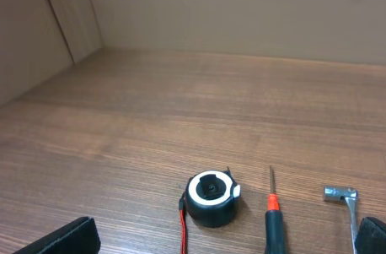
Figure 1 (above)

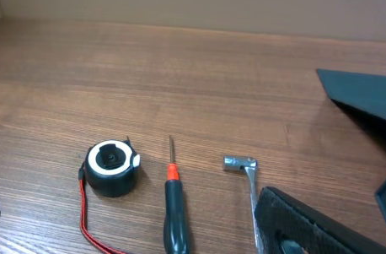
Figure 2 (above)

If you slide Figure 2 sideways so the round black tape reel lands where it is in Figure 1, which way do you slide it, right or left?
Right.
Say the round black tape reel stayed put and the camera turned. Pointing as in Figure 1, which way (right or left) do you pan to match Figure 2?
Right.
